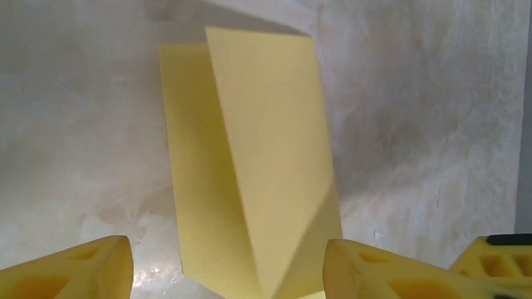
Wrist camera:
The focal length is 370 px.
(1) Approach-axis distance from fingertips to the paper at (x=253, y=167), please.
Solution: about 4.0 cm
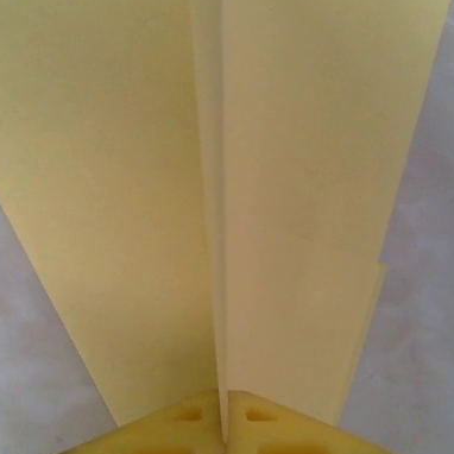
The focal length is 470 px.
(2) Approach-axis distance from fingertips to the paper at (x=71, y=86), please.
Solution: about 3.2 cm
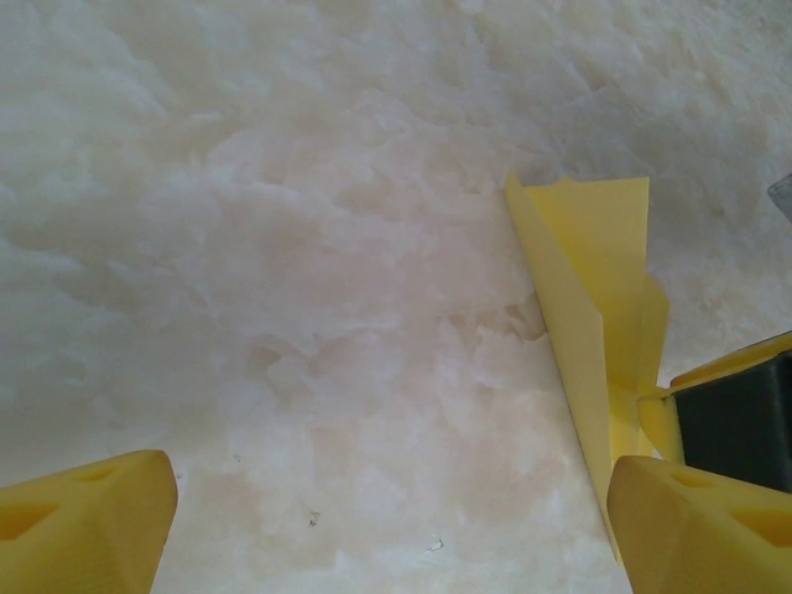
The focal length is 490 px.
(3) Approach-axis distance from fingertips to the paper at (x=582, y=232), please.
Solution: about 16.7 cm
